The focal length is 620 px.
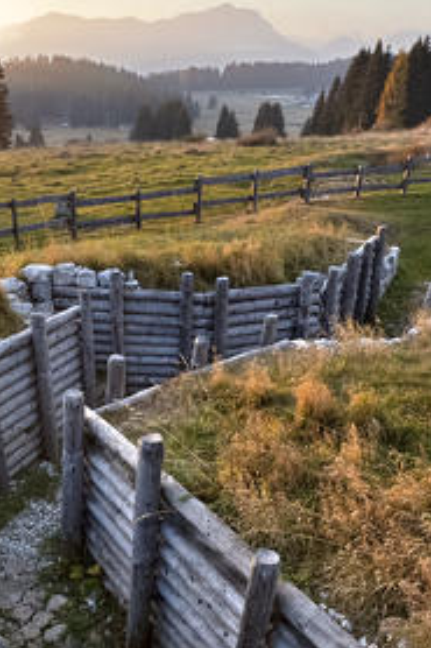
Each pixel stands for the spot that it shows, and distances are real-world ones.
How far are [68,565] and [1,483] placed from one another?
1888 mm

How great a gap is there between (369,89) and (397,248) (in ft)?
192

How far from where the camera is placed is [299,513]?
5376mm

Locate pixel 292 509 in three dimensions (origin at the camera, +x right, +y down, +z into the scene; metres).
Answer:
(0.69, 1.65, 5.41)

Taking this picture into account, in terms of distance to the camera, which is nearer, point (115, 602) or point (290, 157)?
point (115, 602)

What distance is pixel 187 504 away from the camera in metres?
5.36

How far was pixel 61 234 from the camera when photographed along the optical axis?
64.4 feet

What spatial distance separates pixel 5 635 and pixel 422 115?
69371 mm

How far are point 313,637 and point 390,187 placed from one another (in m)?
28.2

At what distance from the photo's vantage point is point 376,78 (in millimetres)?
75204

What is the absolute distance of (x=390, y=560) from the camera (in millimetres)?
4681

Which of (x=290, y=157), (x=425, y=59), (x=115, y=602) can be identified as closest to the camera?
(x=115, y=602)

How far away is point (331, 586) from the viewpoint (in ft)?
15.4

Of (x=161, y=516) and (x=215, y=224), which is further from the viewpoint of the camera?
(x=215, y=224)

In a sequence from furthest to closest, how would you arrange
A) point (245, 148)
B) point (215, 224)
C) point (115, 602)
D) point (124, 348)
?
point (245, 148) > point (215, 224) > point (124, 348) > point (115, 602)

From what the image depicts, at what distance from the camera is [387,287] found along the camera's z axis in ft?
61.4

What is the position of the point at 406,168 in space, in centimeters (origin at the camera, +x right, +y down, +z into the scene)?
(790, -611, 2981)

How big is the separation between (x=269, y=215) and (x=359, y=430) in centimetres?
1689

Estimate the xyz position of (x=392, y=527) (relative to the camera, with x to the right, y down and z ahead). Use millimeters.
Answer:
(1471, 1696, 5106)

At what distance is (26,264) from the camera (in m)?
12.4

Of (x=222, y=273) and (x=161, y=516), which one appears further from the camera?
(x=222, y=273)

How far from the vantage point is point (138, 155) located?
4864 centimetres

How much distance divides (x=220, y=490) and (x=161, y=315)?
254 inches
